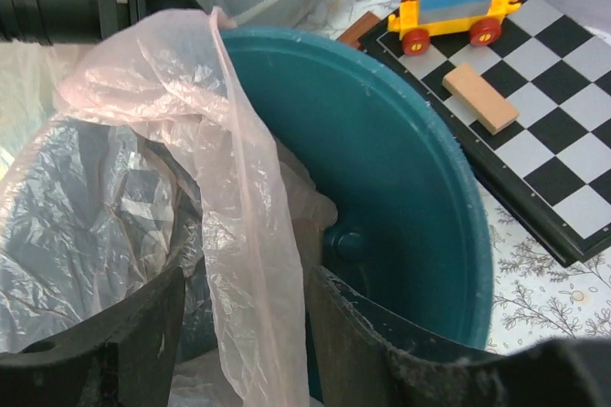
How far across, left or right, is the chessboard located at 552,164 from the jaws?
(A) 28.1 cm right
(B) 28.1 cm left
(A) 28.1 cm right

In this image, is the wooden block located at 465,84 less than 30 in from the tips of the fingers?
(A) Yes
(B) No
(A) Yes

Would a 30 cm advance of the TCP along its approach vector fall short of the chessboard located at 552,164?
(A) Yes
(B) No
(B) No

